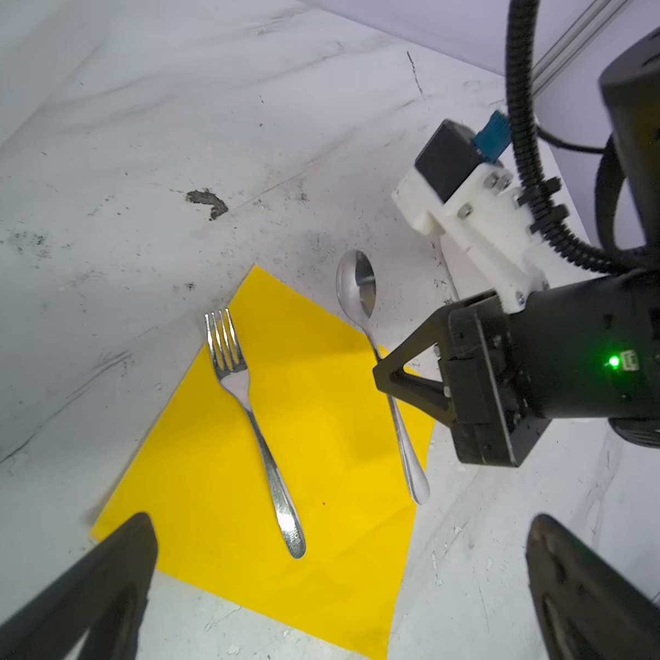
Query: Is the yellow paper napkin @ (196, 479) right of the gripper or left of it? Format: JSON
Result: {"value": "left"}
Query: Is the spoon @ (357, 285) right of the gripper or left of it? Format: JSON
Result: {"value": "right"}
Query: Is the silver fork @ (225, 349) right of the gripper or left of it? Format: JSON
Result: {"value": "left"}
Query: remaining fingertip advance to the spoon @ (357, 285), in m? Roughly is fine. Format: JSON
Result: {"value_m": 0.22}
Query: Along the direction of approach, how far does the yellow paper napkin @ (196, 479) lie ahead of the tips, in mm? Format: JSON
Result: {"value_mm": 110}
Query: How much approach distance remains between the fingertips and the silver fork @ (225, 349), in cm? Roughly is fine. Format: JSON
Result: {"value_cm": 17}
